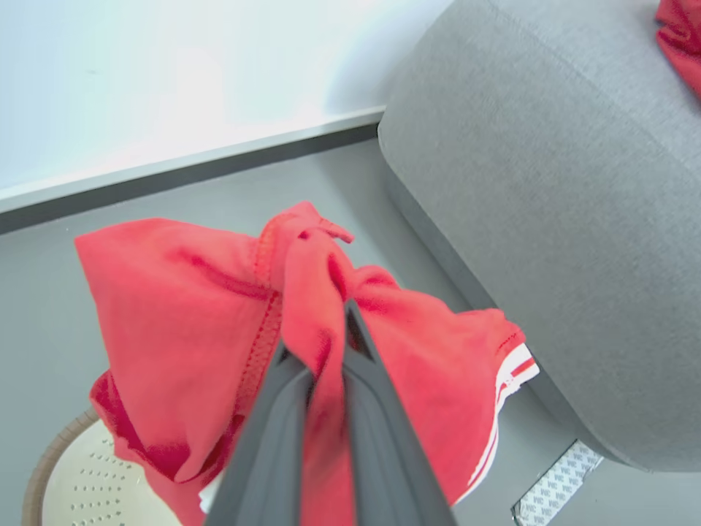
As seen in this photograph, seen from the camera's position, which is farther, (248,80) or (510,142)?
(248,80)

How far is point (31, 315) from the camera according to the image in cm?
38.8

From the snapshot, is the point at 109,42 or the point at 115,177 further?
the point at 115,177

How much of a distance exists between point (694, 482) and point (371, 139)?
2.560ft

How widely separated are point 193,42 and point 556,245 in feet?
1.488

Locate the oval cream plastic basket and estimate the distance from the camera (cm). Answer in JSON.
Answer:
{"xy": [90, 489], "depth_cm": 25.4}

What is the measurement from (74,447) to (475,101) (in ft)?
1.614

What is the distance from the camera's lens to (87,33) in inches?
12.99

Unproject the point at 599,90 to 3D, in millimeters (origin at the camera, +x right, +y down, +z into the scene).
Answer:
(221, -154, 335)

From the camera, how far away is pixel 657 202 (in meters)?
0.309

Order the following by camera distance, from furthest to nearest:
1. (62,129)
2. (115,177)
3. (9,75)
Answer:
(115,177) → (62,129) → (9,75)

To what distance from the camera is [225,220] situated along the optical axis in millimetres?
535

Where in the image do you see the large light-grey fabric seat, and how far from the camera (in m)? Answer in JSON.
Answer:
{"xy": [580, 218], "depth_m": 0.348}

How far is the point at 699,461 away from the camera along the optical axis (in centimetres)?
33.7

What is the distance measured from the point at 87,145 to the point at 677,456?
737 millimetres

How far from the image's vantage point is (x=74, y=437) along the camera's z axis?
23.7 centimetres

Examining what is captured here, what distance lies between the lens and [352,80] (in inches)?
23.20

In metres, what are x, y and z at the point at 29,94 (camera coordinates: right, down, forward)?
(-0.337, -0.179, 0.339)

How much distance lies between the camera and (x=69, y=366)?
373 mm
